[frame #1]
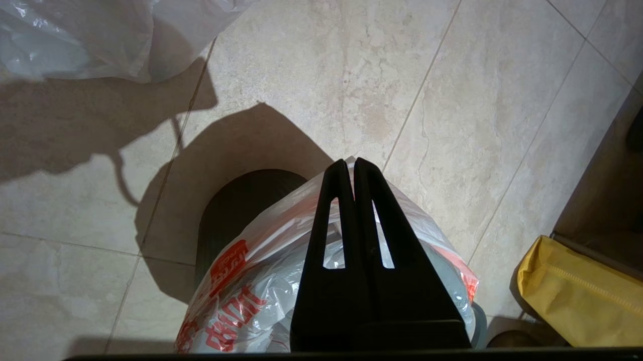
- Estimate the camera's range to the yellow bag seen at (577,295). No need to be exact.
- 65 centimetres
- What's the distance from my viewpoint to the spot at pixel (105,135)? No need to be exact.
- 38 centimetres
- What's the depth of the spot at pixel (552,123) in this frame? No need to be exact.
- 64 centimetres
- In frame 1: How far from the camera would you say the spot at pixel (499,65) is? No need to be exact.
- 55 centimetres
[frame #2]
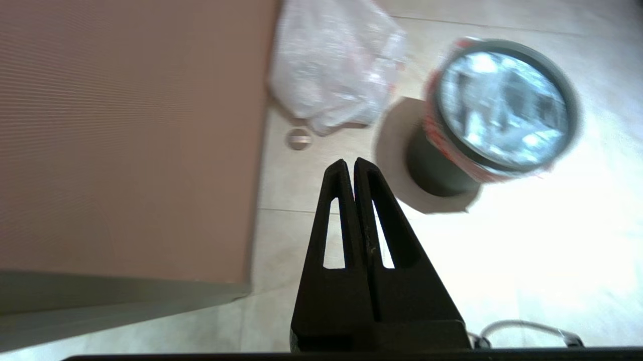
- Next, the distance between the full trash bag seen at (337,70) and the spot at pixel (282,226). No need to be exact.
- 38 centimetres
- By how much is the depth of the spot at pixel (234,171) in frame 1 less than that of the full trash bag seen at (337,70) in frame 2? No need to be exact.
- 31 centimetres
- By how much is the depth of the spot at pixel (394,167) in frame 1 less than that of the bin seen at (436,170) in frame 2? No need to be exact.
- 14 centimetres
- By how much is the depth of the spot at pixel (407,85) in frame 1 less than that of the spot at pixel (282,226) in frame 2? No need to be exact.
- 24 centimetres
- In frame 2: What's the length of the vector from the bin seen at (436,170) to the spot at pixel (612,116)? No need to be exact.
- 59 centimetres
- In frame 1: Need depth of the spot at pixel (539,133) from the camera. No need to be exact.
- 64 centimetres
